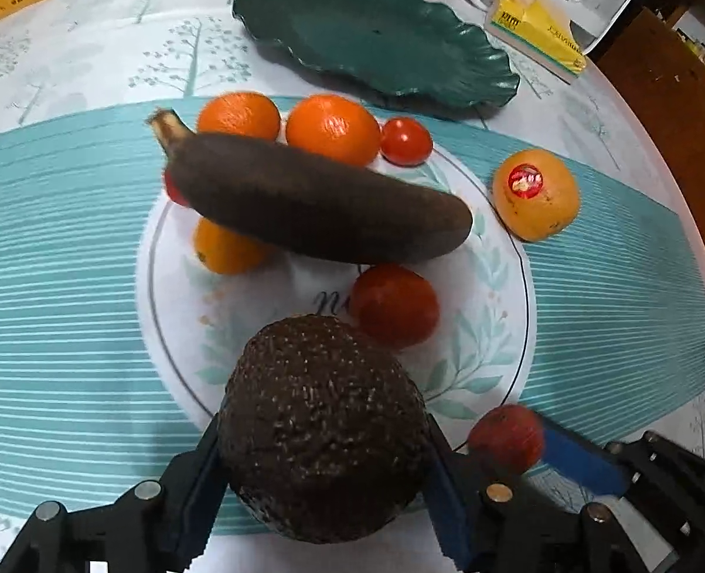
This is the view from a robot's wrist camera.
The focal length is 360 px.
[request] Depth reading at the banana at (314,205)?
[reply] 0.109 m.
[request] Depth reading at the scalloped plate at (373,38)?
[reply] 0.252 m.
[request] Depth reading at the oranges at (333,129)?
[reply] 0.149 m.
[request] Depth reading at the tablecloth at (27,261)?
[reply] 0.122 m.
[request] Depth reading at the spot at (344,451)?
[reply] 0.074 m.
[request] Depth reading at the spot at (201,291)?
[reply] 0.141 m.
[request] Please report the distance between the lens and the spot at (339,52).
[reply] 0.231 m.
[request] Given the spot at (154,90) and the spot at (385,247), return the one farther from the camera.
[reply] The spot at (154,90).
